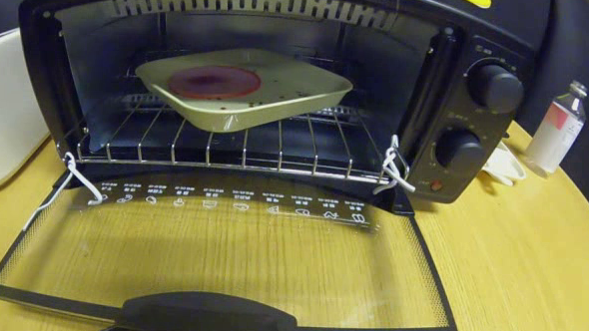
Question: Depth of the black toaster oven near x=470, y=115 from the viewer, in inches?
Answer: 8.3 in

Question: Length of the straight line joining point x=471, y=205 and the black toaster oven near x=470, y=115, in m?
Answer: 0.143 m

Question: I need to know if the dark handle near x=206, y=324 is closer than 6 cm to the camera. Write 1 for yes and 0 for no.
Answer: 0

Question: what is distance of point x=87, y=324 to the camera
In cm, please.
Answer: 14.1 cm

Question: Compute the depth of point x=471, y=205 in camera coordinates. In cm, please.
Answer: 30.8 cm

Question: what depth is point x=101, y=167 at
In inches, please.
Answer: 8.9 in

